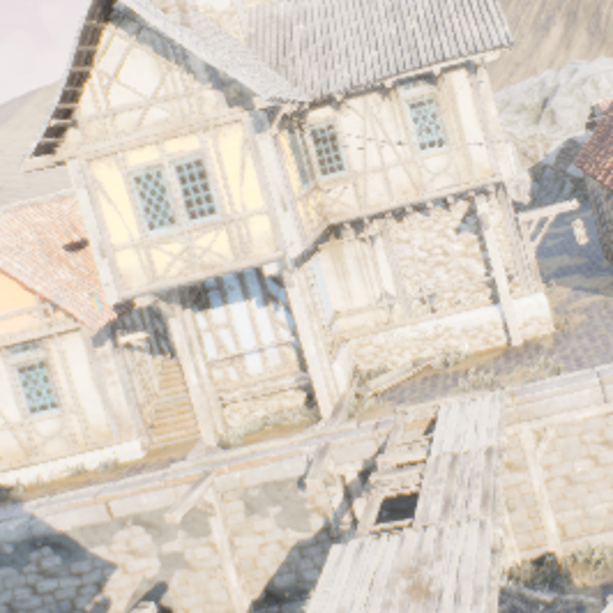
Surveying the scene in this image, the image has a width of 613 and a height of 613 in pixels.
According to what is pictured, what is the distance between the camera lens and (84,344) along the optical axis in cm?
1866

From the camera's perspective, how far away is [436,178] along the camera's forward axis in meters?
17.1

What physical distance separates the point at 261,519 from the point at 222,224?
6.15 metres

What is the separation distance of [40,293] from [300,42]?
27.4 ft

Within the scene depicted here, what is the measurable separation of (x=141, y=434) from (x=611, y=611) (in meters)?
11.6

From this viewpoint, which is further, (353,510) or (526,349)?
(526,349)

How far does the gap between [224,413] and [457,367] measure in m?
5.54

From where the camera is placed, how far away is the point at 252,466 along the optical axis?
16434 mm

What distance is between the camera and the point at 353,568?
1128 cm

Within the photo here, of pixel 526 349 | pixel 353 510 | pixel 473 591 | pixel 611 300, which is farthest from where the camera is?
pixel 611 300

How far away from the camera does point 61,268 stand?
18430 mm

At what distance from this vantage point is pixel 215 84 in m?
14.3

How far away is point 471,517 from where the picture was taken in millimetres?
11437

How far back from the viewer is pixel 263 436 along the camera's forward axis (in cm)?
1775

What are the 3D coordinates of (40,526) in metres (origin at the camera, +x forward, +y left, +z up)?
(17.62, 5.30, -4.26)

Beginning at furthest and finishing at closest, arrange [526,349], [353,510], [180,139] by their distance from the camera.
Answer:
1. [526,349]
2. [353,510]
3. [180,139]

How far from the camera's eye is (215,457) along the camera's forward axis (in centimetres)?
1690

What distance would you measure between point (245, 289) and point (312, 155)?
3.46 meters

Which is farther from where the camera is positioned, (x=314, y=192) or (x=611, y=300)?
(x=611, y=300)

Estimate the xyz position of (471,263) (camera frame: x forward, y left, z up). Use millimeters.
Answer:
(18075, -4093, 1081)

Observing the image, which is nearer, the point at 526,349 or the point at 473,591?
the point at 473,591

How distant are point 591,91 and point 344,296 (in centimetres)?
2514

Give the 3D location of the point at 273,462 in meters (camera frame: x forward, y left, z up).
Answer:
(16.30, 0.56, -2.98)
